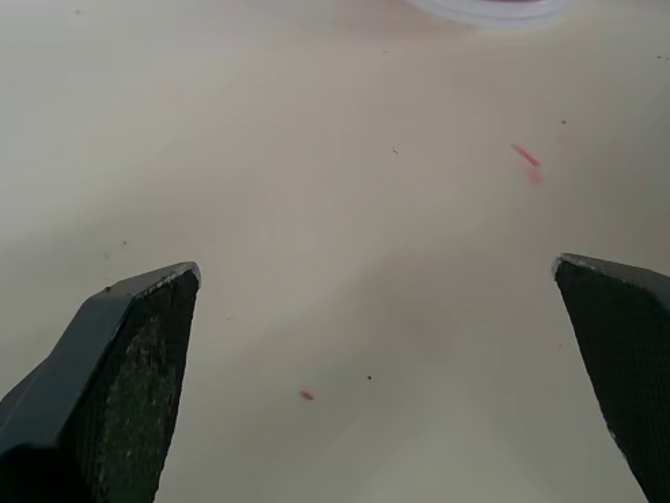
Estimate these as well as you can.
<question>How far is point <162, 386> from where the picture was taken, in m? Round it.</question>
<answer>Point <162, 386> sits about 0.08 meters away.</answer>
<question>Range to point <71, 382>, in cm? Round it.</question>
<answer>It's roughly 6 centimeters from the lens.</answer>
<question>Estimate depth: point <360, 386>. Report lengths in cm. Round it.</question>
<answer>Its depth is about 15 centimeters.</answer>
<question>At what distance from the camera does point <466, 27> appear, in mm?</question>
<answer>That's 276 millimeters.</answer>
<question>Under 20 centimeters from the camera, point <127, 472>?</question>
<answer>Yes.</answer>
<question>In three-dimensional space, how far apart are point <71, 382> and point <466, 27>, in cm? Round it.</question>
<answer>I'd say 27 centimeters.</answer>
